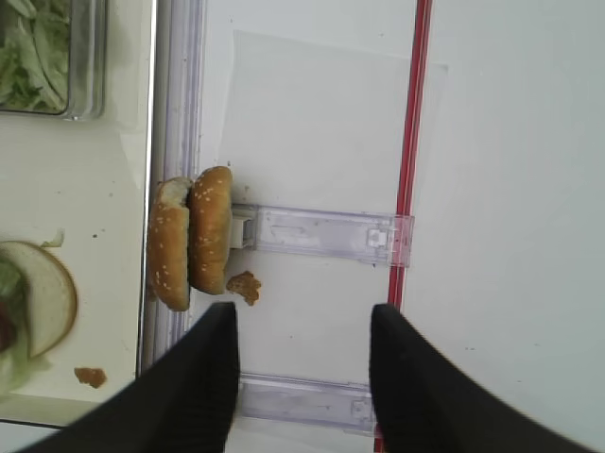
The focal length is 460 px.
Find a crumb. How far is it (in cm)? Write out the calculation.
Location: (244, 285)
Edges: (232, 277), (258, 294)
Apparent size = √((258 − 232)² + (294 − 277)²) = 31 px
True size ≈ 2.4 cm
Distance from the camera = focal length × true size / apparent size = 460 × 2.4 / 31 = 35.6 cm
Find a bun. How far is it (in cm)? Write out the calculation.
Location: (211, 192)
Edges: (210, 168), (210, 293)
Apparent size = 293 − 168 = 125 px
True size ≈ 7.8 cm
Distance from the camera = focal length × true size / apparent size = 460 × 7.8 / 125 = 28.7 cm
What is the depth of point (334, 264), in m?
0.348
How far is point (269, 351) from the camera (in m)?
0.357
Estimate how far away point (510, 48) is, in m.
0.327
